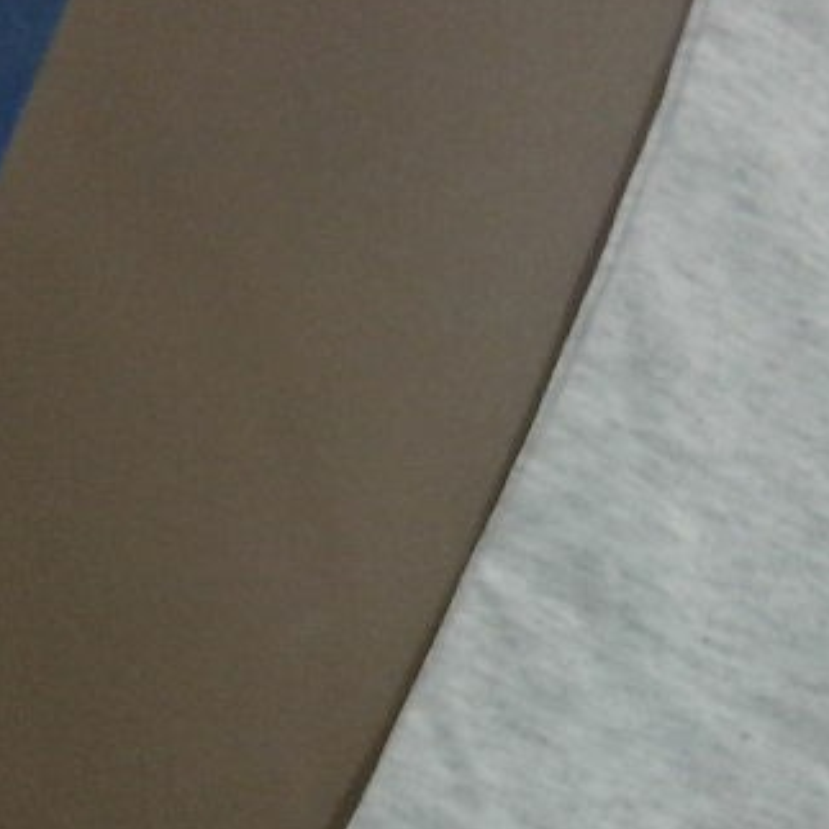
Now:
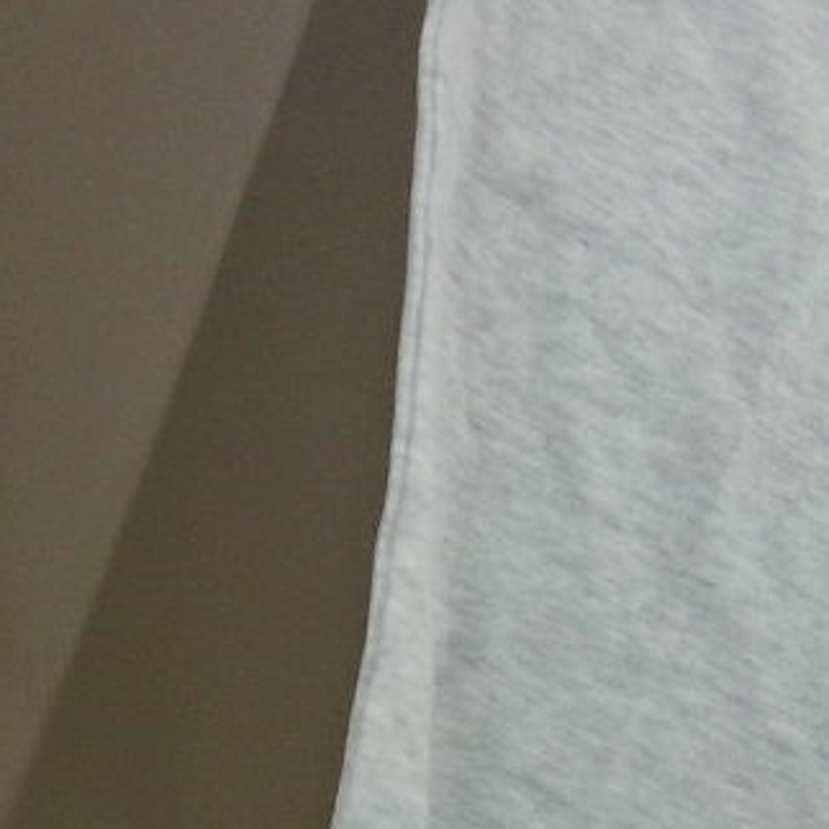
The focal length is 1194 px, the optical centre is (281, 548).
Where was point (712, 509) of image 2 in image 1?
out of view
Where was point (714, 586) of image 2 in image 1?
out of view
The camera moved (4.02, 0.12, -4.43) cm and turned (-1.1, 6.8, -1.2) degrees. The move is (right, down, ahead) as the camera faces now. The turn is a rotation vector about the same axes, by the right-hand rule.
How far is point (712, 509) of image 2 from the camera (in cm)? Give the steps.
In image 1: out of view, so can't triangulate
Depth ≈ 24.7 cm
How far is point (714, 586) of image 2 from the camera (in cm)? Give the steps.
In image 1: out of view, so can't triangulate
Depth ≈ 24.5 cm
